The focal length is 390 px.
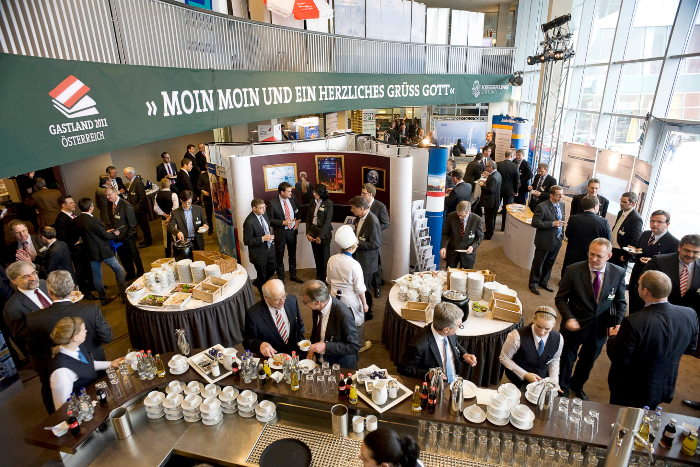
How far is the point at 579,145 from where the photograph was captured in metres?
8.36

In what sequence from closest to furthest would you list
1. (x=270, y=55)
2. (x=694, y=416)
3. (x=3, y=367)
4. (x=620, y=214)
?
(x=694, y=416), (x=3, y=367), (x=620, y=214), (x=270, y=55)

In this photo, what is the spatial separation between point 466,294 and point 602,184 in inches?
249

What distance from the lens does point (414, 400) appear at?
244 cm

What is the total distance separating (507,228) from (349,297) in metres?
4.66

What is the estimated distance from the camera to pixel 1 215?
6770mm

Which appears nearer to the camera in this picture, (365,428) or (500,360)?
(365,428)

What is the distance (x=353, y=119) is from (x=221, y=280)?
40.4 feet

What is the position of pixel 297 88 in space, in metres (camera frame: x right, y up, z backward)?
(-1.05, 2.86, -7.62)

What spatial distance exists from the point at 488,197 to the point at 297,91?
14.5 ft

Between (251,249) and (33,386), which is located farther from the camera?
(251,249)

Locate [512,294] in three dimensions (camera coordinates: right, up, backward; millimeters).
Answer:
(1760, -657, -4168)

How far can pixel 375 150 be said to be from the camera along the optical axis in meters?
7.32

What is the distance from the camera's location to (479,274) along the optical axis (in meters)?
4.19

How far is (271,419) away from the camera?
2561mm

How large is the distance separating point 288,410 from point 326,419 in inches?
10.9

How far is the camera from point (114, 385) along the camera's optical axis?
105 inches

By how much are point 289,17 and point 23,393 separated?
825 centimetres

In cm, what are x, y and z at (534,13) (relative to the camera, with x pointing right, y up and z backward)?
(697, 833, -1459)

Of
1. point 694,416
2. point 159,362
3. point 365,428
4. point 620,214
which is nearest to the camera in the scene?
point 365,428

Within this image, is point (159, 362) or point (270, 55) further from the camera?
point (270, 55)

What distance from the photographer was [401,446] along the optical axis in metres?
1.72

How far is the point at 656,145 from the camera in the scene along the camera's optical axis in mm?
6801
